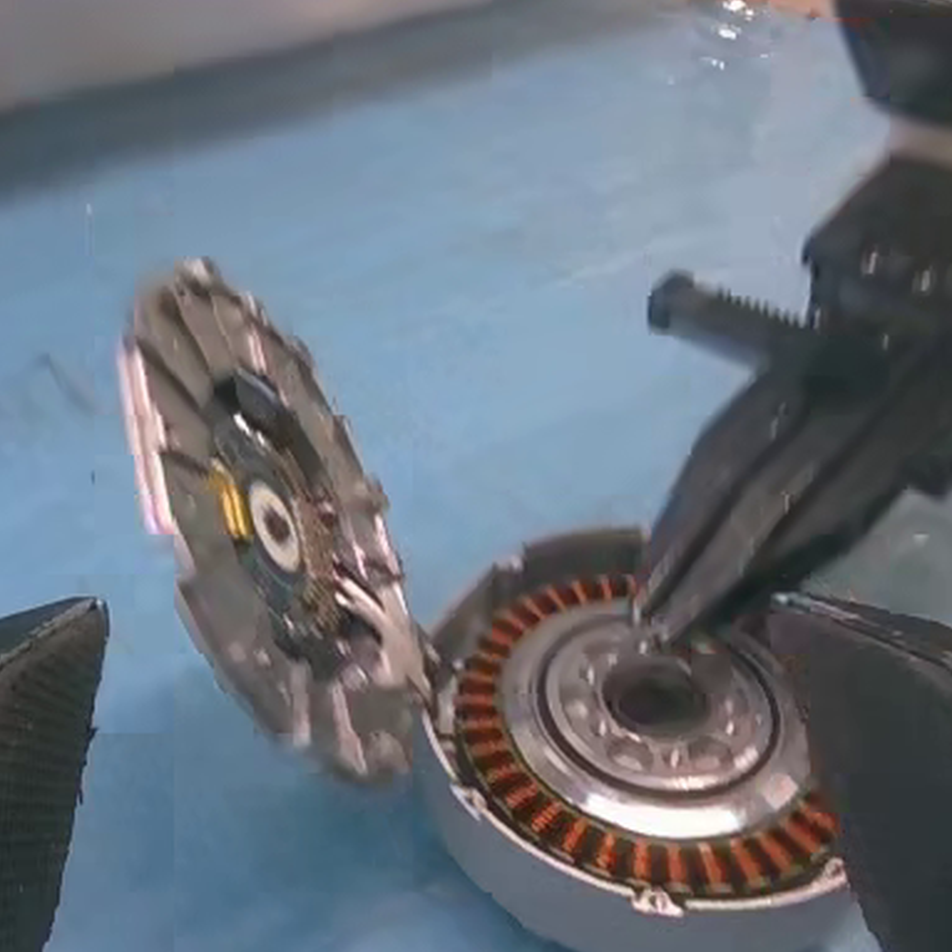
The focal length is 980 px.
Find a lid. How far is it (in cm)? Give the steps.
Pixel: (264, 498)
Opposite edges: (176, 268), (366, 779)
Span in pixels = sqrt((366 - 176)^2 + (779 - 268)^2) = 545 px
True span ≈ 9.4 cm
Depth = focal length * true span / span in pixels = 980 * 9.4 / 545 = 16.9 cm
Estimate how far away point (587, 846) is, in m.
0.174
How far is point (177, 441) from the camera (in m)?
0.140
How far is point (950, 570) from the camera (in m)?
0.266
